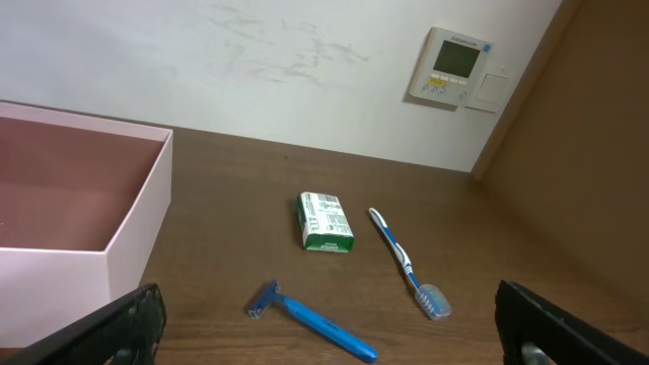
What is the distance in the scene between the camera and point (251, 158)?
0.550 metres

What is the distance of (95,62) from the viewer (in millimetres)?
506

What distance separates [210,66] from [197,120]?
99 millimetres

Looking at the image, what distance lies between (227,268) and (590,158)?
59.7cm

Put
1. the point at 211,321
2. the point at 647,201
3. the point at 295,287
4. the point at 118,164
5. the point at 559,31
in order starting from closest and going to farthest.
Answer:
the point at 211,321 < the point at 295,287 < the point at 118,164 < the point at 647,201 < the point at 559,31

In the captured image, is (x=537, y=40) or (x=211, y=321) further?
(x=537, y=40)

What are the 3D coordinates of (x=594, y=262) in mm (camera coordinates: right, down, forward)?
(433, 128, 516)

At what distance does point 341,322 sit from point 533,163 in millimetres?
549

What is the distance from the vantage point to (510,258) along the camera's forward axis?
489mm

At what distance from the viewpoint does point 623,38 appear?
52.5cm

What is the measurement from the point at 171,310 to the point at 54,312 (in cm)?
8.4

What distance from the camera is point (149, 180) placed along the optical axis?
27.4cm

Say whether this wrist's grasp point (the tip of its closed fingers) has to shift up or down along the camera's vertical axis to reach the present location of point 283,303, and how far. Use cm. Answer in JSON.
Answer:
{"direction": "down", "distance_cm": 7.4}

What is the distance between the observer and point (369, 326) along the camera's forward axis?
31.1 centimetres

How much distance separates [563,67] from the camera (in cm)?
61.2

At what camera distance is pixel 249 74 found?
563mm

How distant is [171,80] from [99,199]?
25.7 centimetres

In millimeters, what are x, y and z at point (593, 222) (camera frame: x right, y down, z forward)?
(440, 67, 526)

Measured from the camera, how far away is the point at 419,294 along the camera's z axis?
35.4cm

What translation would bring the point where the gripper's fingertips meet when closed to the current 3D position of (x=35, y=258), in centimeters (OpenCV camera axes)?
(-15.9, 0.8, 8.7)

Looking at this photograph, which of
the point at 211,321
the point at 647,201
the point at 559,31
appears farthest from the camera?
the point at 559,31

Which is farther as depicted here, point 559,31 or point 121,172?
point 559,31

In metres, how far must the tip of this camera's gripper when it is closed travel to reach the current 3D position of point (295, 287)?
0.247

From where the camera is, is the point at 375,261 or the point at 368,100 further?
the point at 368,100

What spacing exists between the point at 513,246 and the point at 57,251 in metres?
0.569

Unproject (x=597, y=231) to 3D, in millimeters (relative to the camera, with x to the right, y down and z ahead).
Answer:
(439, 80, 518)

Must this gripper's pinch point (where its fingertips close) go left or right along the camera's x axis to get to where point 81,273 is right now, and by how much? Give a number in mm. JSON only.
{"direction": "left", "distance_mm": 142}
